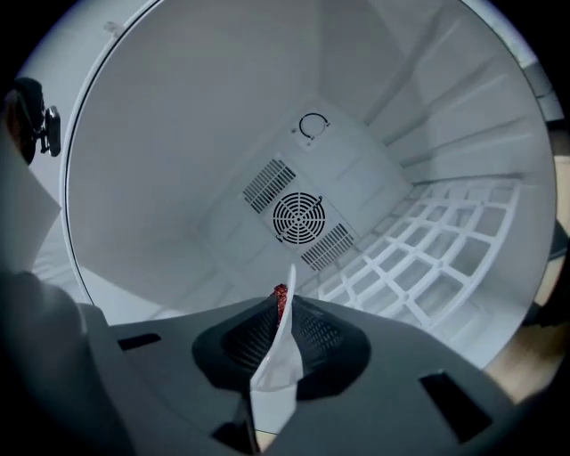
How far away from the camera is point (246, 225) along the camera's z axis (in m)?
0.227

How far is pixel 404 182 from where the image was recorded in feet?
0.541

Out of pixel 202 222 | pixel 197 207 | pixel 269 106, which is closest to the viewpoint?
pixel 269 106

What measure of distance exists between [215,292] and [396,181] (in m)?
0.345

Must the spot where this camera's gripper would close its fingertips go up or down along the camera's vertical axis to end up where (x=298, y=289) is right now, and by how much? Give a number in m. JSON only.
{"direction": "down", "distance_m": 0.052}

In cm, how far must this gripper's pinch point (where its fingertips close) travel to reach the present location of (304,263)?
12.8

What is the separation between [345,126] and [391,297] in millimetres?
230

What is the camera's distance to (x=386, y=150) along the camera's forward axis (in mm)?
154

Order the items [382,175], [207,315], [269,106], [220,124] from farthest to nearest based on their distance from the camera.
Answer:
[382,175]
[269,106]
[220,124]
[207,315]

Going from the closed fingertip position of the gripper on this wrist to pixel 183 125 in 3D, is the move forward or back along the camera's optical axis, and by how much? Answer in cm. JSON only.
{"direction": "back", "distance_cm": 2.2}

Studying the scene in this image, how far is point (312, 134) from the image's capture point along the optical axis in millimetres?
181

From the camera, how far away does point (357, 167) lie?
18.2 centimetres

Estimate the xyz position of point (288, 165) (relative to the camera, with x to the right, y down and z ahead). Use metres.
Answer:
(0.005, -0.101, 0.197)

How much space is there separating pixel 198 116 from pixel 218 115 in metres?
0.024

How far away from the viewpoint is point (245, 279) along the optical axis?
248 millimetres

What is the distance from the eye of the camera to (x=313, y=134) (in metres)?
0.181

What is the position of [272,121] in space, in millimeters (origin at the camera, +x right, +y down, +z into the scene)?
(-18, -167, 173)

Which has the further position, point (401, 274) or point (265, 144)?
point (265, 144)

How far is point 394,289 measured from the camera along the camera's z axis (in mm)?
84

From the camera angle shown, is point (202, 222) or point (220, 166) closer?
point (220, 166)

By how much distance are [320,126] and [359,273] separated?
0.217m

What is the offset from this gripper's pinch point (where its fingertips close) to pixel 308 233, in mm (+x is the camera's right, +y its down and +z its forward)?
(45, -47, 107)

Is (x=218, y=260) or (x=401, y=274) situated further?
(x=218, y=260)

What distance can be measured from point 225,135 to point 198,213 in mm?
145

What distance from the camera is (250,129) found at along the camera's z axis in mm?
159

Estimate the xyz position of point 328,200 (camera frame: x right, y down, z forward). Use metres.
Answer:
(0.067, -0.046, 0.200)

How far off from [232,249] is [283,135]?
0.708ft
